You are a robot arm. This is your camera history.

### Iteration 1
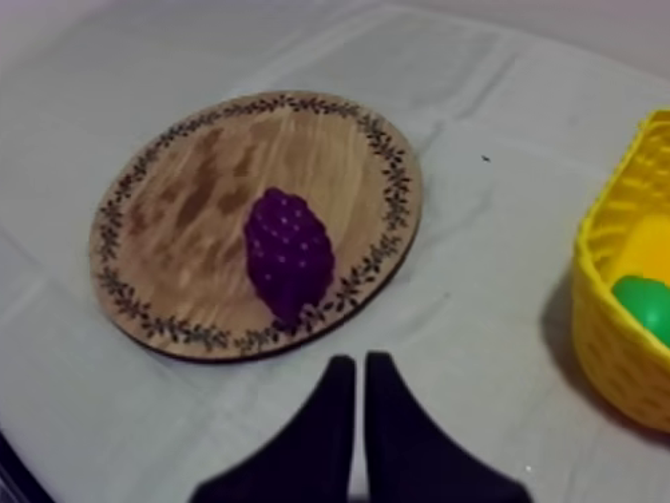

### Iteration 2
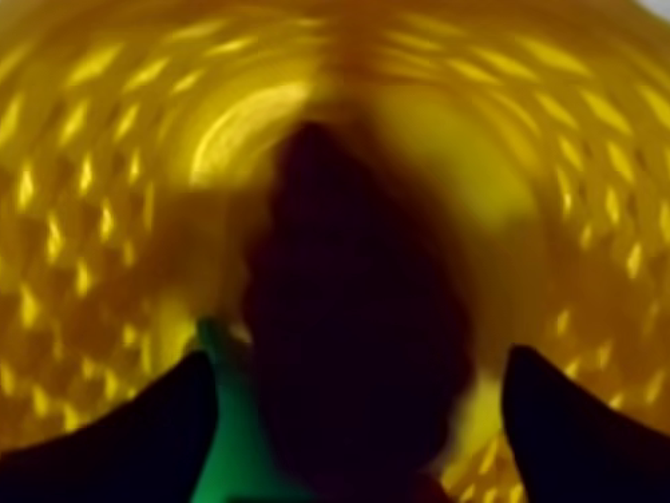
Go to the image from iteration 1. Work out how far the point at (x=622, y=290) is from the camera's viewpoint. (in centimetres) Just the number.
29.5
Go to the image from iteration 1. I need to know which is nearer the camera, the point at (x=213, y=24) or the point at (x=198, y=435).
point at (x=198, y=435)
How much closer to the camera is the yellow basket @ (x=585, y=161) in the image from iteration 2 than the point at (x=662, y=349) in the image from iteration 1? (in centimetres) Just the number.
7.5
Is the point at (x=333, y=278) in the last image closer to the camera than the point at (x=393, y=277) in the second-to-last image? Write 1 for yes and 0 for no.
1
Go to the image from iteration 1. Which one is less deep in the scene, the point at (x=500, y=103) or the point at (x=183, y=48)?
point at (x=500, y=103)
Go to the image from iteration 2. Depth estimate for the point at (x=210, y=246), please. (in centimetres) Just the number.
16.7
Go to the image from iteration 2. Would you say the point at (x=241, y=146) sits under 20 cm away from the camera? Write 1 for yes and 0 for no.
1
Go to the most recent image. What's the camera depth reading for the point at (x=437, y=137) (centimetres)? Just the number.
15.3
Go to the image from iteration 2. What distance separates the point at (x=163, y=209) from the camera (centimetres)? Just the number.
15.4
